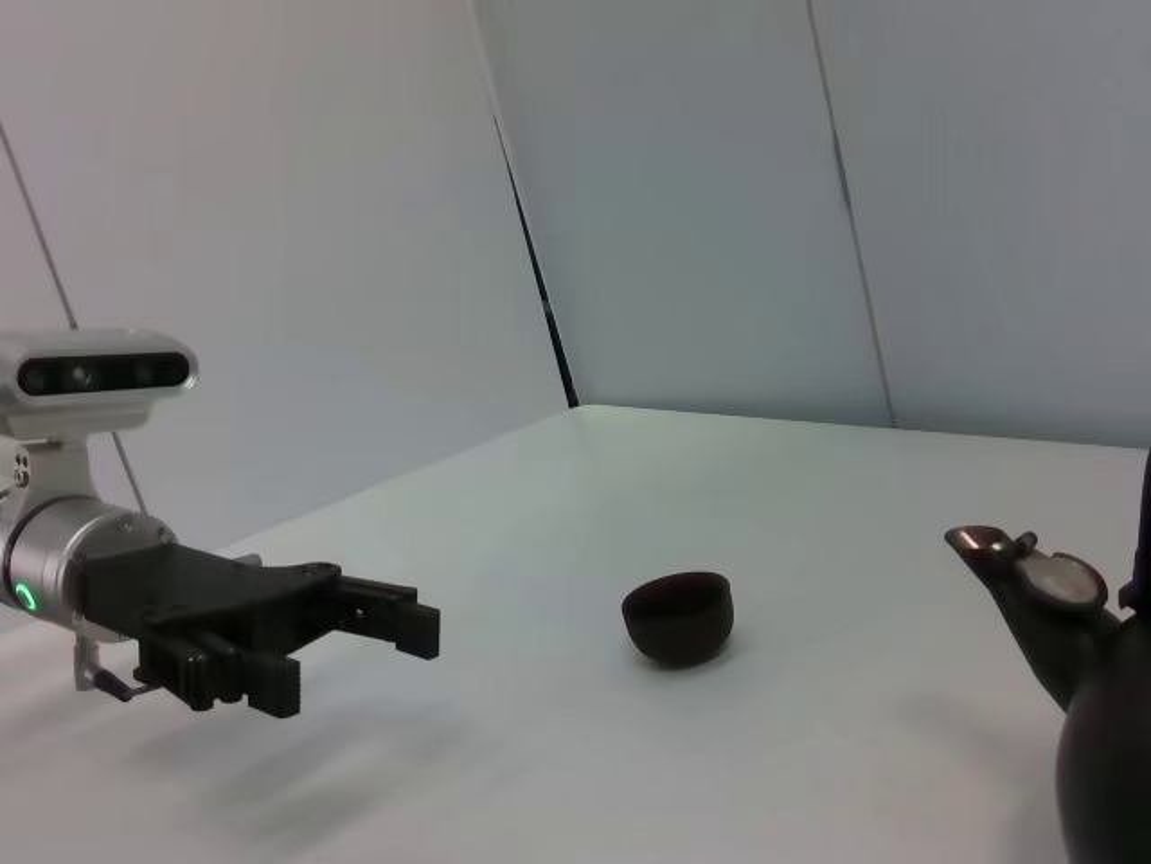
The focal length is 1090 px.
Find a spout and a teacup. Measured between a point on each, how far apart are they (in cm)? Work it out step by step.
Spout: pixel (1026, 578), depth ≈ 31.4 cm
Teacup: pixel (677, 618), depth ≈ 49.5 cm
Difference across the image ≈ 9.5 cm
Depth difference = 49.5 − 31.4 = 18.1 cm
Distance = √(difference across the image² + depth difference²) = √(9.5² + 18.1²) = 20.4 cm
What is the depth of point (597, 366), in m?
1.034
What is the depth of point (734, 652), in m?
0.500
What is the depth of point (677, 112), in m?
0.818
